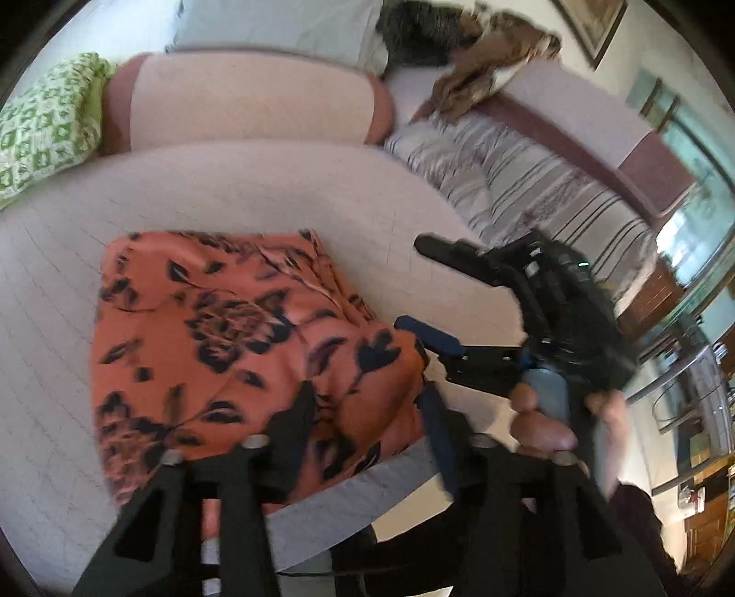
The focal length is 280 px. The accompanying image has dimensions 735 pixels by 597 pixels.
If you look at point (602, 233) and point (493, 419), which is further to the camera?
point (602, 233)

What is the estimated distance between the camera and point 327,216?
40.7 centimetres

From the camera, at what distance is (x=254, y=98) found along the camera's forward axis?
1.534ft

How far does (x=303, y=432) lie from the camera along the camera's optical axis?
90 mm

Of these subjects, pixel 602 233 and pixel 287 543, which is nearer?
pixel 287 543

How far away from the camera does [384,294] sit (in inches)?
13.61

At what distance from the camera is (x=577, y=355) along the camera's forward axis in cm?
12.8

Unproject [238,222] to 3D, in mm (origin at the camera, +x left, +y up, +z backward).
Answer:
(170, 124, -333)

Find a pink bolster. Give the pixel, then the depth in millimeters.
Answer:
(248, 106), 472 millimeters

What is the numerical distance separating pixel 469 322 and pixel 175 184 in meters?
0.499

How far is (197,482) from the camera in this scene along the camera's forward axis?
62 mm

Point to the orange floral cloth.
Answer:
[220,330]

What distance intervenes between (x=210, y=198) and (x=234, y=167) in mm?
118

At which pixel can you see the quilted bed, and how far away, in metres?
(321, 192), 0.445 metres

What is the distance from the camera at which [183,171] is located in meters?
0.368

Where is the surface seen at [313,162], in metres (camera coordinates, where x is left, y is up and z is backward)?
(0.111, 0.316, -0.511)

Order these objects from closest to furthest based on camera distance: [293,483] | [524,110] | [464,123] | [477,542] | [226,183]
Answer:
[477,542], [293,483], [226,183], [524,110], [464,123]

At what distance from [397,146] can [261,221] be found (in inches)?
20.80

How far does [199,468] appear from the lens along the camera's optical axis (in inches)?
2.62

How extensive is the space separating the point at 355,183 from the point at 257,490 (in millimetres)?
540
